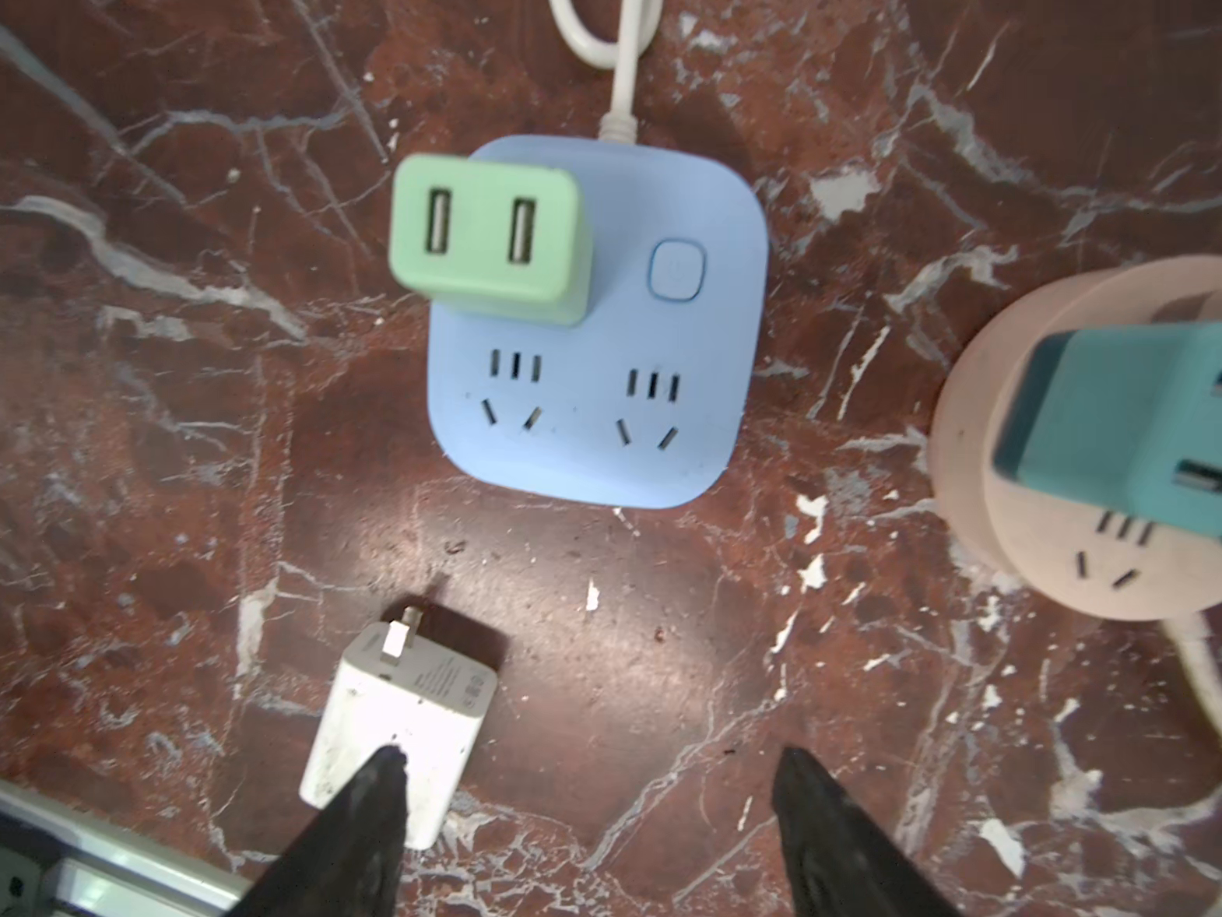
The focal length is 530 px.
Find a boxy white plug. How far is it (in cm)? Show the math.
Position in the image: (409, 695)
Edge pixels: (329, 696), (471, 751)
Size in the image = √((471 - 329)² + (751 - 696)²) = 152 px
Actual size ≈ 5.2 cm
Distance = focal length · actual size / size in the image = 530 · 5.2 / 152 = 18.1 cm
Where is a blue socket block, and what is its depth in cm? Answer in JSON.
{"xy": [1151, 416], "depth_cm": 11.3}
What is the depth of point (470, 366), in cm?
16.2
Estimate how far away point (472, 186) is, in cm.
11.0
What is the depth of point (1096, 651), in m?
0.20
